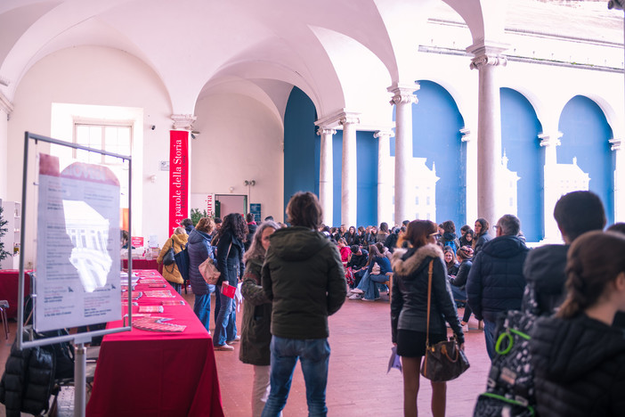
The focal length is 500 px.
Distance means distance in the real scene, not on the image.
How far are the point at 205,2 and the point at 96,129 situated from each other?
18.2ft

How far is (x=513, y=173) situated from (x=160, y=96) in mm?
11935

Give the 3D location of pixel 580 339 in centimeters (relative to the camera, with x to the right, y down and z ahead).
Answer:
(79, 39, 149)

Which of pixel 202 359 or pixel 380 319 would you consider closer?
pixel 202 359

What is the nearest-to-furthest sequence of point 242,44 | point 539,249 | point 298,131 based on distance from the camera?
point 539,249
point 242,44
point 298,131

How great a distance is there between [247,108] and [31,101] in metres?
9.10

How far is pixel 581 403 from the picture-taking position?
148 centimetres

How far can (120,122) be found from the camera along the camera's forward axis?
1541 cm

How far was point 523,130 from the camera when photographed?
57.5ft

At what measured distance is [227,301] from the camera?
18.7 feet

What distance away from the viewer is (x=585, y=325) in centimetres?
150

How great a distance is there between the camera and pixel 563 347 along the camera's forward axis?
1514mm

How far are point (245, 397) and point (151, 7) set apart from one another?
37.2ft

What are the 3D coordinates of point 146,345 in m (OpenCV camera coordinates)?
(-1.07, 0.88, 3.24)

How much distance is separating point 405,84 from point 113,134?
359 inches

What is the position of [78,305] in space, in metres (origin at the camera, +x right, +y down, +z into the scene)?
(-1.10, 0.46, 2.38)

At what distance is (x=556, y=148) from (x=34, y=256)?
18.6 meters

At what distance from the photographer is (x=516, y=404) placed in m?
1.71

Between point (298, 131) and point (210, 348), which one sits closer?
point (210, 348)

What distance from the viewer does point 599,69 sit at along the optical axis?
58.1 feet

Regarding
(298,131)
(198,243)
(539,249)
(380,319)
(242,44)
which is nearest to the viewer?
(539,249)

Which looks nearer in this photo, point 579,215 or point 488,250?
point 579,215

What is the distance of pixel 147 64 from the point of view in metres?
14.5
